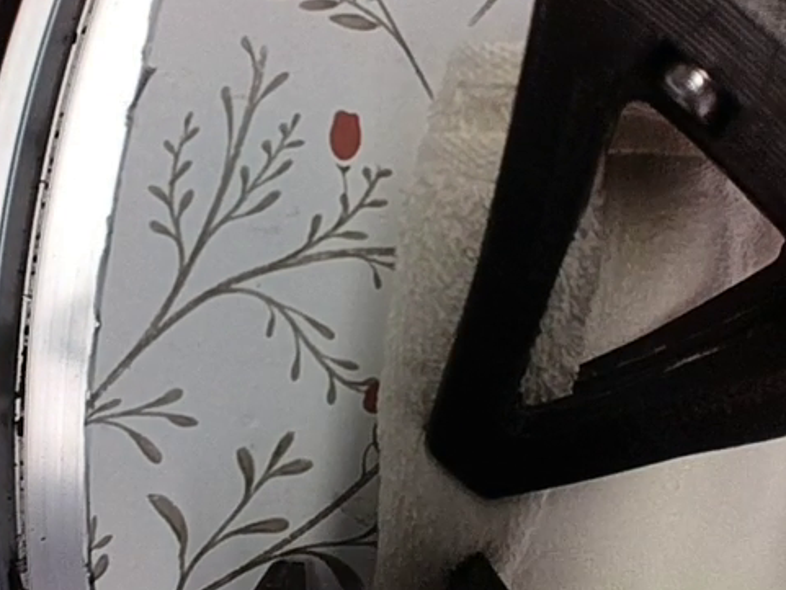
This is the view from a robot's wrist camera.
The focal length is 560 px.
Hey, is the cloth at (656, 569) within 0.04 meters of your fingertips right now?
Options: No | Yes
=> No
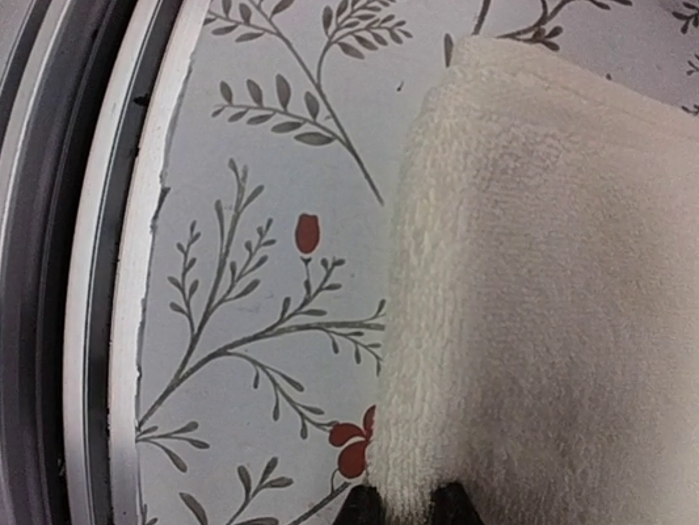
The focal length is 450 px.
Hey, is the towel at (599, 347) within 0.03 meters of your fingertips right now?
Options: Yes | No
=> No
